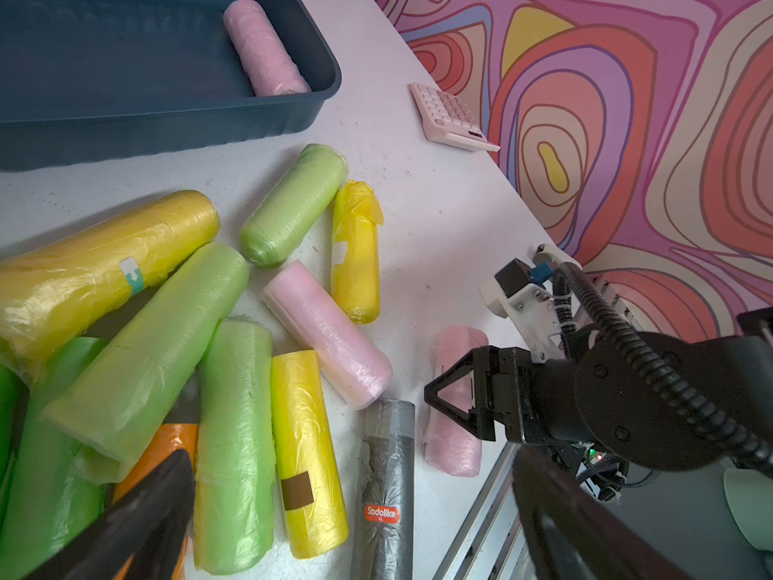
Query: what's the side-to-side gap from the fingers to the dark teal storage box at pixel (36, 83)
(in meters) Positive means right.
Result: -0.276
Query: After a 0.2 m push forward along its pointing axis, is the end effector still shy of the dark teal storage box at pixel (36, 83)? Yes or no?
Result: Yes.
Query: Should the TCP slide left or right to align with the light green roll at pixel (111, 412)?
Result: left
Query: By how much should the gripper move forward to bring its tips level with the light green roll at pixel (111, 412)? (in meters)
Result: 0.063
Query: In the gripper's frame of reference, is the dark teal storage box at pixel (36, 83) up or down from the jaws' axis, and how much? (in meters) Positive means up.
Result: 0.107
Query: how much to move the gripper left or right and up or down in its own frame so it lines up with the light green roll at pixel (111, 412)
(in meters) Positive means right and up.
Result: -0.127, -0.046
